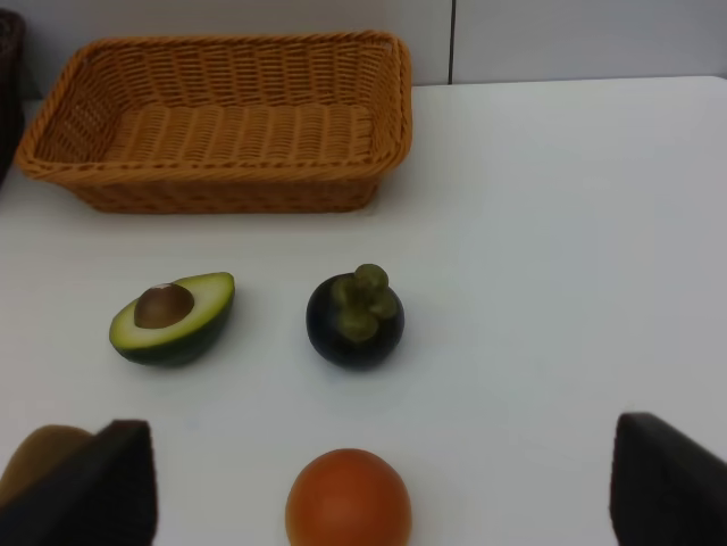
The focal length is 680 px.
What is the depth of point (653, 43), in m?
0.648
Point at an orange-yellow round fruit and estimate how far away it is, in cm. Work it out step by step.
Pixel: (347, 499)
Endpoints: (289, 497), (408, 497)
Size in pixels = 408 - 289 = 119 px
Real size ≈ 6.1 cm
Depth = focal length * real size / size in pixels = 680 * 6.1 / 119 = 34.9 cm
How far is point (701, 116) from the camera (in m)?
0.624
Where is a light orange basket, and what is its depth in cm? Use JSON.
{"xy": [223, 124], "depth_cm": 65.5}
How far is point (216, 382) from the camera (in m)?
0.453
